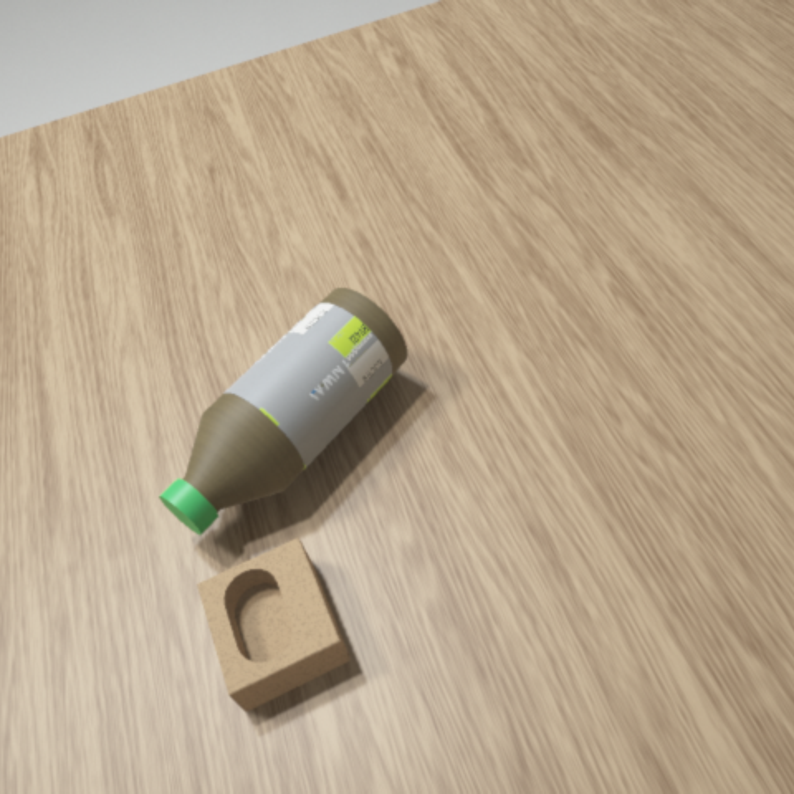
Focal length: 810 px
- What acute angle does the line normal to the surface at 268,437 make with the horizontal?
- approximately 45°
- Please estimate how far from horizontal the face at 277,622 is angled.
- approximately 0°
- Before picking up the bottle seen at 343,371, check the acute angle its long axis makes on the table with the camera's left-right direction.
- approximately 51°
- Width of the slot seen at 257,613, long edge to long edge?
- approximately 2.8 cm
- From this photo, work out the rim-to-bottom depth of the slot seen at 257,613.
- approximately 1.7 cm
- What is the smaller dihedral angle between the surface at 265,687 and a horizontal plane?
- approximately 89°
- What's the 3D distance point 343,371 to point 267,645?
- approximately 14.9 cm
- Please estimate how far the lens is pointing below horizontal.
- approximately 51°
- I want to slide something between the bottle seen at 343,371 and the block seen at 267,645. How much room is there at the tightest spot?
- approximately 2.6 cm
